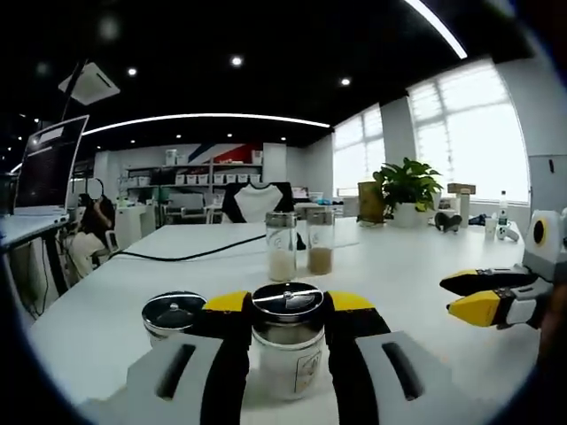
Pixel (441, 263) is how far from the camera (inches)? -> I'd say 12.7 in.
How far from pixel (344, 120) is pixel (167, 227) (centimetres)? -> That's roughly 413.2 cm.
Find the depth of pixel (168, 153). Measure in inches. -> 164.6 in.
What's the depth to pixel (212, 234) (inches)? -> It's roughly 28.4 in from the lens.
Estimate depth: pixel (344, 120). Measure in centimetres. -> Somewhere near 379.6 cm.
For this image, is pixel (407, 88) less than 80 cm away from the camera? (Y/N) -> N.
